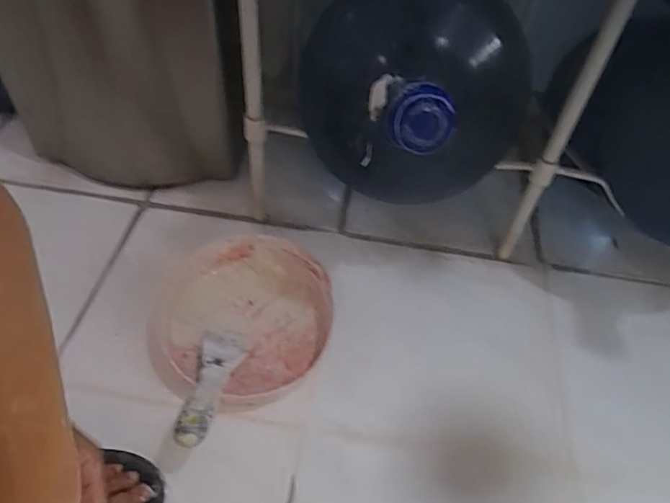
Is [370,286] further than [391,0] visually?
Yes

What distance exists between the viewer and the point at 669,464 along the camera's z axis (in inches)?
21.87

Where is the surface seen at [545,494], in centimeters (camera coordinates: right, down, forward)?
(21.9, 25.4, 53.5)

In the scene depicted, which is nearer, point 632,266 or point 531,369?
point 531,369

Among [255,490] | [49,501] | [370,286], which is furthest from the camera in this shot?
[370,286]

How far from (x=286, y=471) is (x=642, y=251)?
0.630 m

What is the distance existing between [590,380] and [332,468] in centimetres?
33.4

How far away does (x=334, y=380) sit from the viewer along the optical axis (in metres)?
0.602

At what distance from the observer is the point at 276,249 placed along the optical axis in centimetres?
66.1

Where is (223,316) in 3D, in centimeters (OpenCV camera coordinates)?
(-14.1, 8.3, 64.9)

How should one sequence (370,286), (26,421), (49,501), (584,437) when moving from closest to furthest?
(26,421), (49,501), (584,437), (370,286)

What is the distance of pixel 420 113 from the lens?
1.411ft

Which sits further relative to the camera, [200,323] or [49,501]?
[200,323]

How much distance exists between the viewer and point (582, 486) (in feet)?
1.774

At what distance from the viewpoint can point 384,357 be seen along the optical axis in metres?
0.640

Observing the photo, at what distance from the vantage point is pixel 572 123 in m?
0.589

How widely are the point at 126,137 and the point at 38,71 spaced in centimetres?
13.9

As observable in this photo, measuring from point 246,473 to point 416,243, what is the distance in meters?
0.395

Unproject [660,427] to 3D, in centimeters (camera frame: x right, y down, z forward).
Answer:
(37.2, 20.1, 58.5)

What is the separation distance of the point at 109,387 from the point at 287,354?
0.675 ft

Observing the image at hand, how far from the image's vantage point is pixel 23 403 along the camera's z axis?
0.264m

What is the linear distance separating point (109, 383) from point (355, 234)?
382 millimetres

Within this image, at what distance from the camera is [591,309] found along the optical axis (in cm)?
70.5
